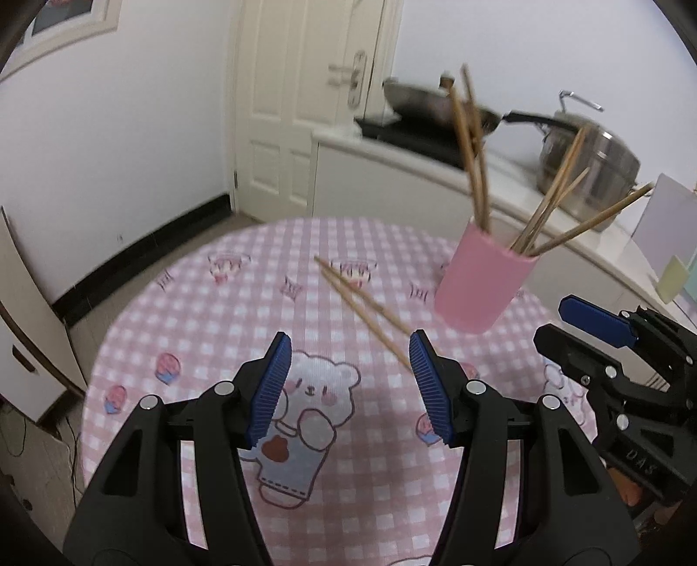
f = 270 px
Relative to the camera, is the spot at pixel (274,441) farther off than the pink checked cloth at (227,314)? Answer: no
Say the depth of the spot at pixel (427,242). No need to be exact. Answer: Close to 38 cm.
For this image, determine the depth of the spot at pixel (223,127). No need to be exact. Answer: Depth: 126 cm.
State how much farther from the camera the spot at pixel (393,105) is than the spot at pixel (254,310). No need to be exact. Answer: The spot at pixel (393,105) sits 31 cm further back.
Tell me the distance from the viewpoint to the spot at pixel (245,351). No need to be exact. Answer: Approximately 22 cm.
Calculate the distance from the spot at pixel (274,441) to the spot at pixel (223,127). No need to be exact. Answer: Straight line: 159 cm.
